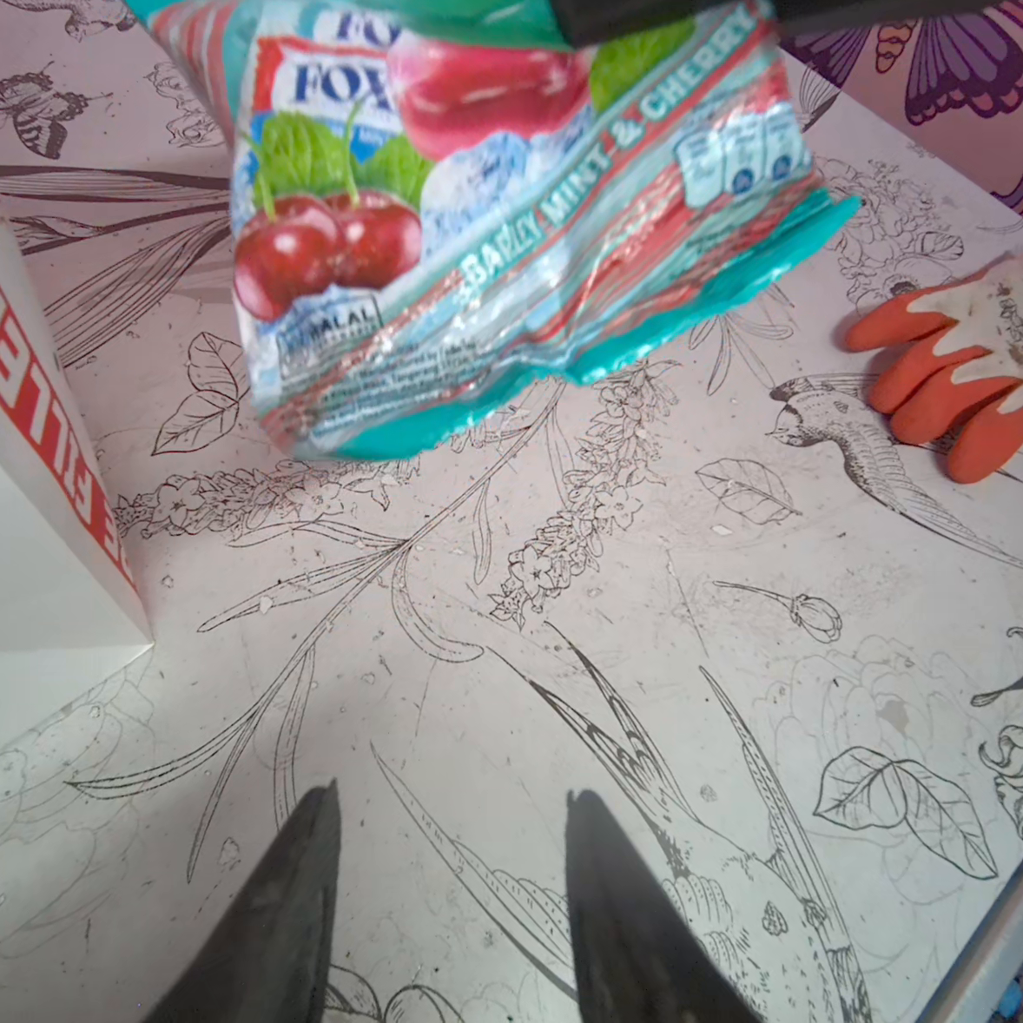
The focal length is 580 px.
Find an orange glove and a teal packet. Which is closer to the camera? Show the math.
Orange glove: pixel (1006, 333), depth ≈ 33.1 cm
Teal packet: pixel (497, 214), depth ≈ 10.3 cm
Comparison: 10.3 < 33.1
Closer: teal packet
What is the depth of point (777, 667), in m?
0.236
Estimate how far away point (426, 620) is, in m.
0.225
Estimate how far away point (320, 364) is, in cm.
10.3
